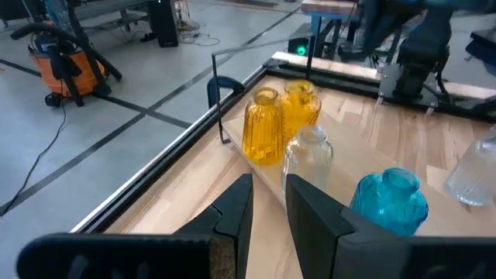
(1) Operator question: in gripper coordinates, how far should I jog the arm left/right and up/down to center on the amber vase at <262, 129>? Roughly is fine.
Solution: The gripper should go 1 cm right and 5 cm down.
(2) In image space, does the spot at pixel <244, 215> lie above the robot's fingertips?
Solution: No.
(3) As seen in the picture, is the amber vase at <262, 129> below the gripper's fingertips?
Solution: No.
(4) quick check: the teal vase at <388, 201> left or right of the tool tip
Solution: Right, judging by the image.
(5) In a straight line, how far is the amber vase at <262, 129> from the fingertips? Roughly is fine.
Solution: 25 cm in a straight line.
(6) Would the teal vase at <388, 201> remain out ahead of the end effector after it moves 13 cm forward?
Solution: no
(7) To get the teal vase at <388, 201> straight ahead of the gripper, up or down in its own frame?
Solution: For pointing at the teal vase at <388, 201>, the required vertical shift in gripper coordinates is down.
